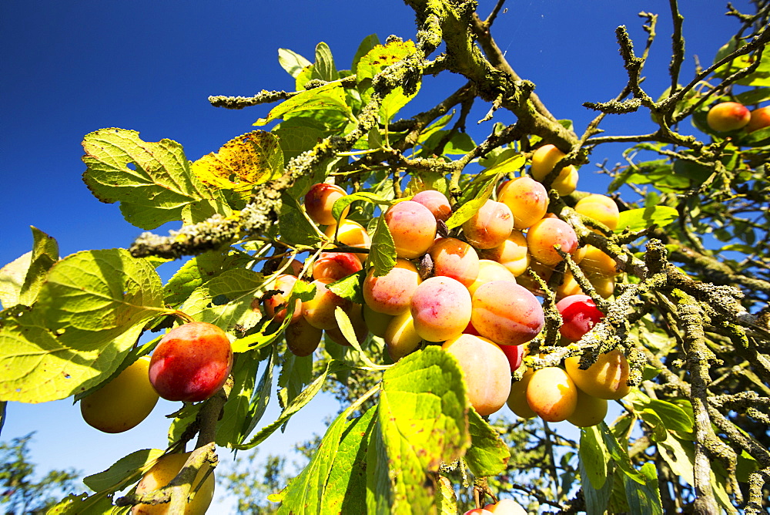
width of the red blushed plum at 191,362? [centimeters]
3.6

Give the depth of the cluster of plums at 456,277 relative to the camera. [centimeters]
25.2

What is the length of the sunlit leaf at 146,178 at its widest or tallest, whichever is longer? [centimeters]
8.6

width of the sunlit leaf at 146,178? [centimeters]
4.7

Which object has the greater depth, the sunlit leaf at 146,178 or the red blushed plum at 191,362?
sunlit leaf

